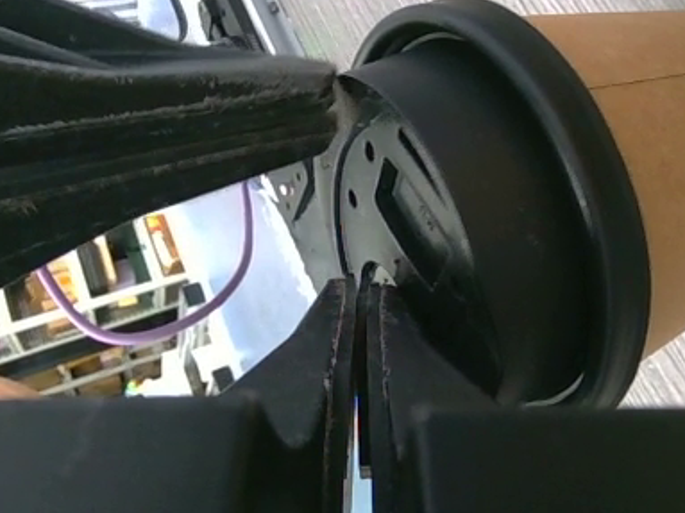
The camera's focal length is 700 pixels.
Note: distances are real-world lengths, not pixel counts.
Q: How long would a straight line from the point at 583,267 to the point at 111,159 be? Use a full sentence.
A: In the real scene, the point at 583,267 and the point at 111,159 are separated by 72 mm, point to point.
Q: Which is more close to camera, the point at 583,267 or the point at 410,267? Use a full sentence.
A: When the point at 583,267 and the point at 410,267 are compared by distance to the camera, the closer is the point at 583,267.
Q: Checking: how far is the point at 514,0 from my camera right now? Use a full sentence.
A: The point at 514,0 lies at roughly 235 mm from the camera.
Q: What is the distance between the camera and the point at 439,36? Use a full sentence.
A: From the lens, the point at 439,36 is about 125 mm away.
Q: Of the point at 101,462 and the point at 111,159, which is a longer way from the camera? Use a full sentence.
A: Comparing the point at 111,159 and the point at 101,462, the more distant object is the point at 111,159.
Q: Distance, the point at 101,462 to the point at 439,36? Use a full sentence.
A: The distance from the point at 101,462 to the point at 439,36 is 108 mm.
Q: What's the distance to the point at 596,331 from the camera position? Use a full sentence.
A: The point at 596,331 has a depth from the camera of 102 mm.
